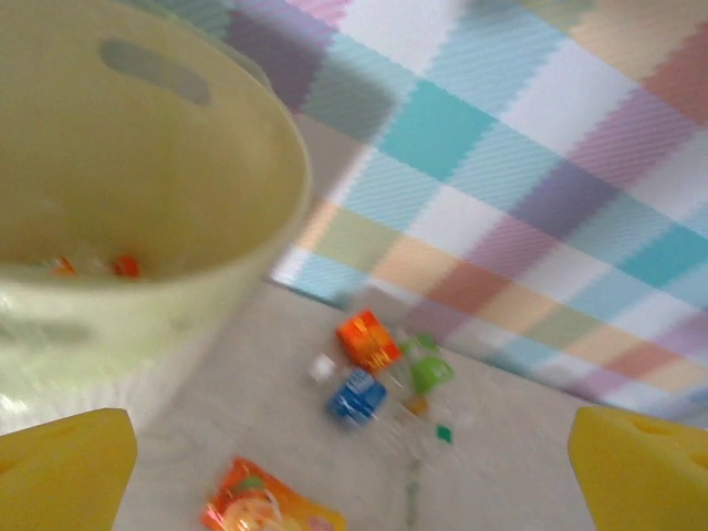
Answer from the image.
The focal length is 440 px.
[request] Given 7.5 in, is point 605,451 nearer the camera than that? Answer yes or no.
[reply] Yes
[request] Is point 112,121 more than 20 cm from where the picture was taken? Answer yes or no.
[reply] Yes
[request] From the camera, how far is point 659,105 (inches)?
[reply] About 15.9 in
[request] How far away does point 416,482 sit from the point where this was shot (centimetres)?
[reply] About 52.9 cm
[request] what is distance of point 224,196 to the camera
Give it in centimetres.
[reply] About 39.0 cm
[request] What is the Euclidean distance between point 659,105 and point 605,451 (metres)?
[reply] About 0.445 m
